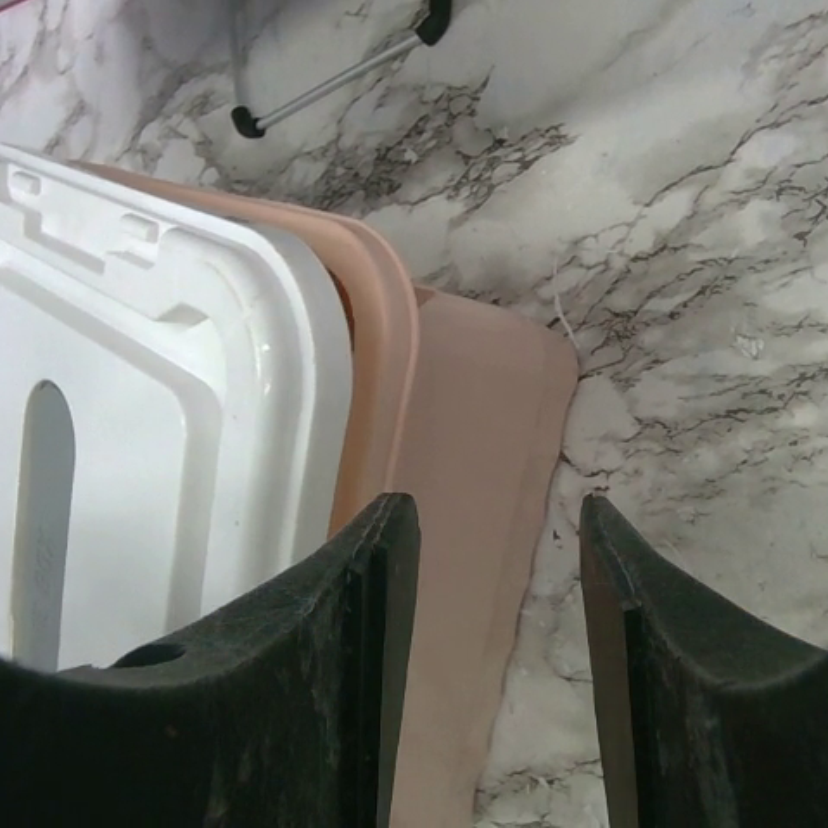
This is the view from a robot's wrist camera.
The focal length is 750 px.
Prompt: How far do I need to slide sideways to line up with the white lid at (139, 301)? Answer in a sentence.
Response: The arm's lateral step to align the jaws with the white lid at (139, 301) is 9.4 centimeters to the left.

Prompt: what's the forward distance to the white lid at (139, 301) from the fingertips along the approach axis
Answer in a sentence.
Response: The axial distance from the jaws to the white lid at (139, 301) is 6.5 centimeters.

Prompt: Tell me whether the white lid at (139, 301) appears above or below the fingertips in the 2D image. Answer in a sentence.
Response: In the 2D image, the white lid at (139, 301) is above the fingertips.

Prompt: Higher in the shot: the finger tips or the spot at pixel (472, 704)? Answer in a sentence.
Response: The finger tips are higher in the shot.

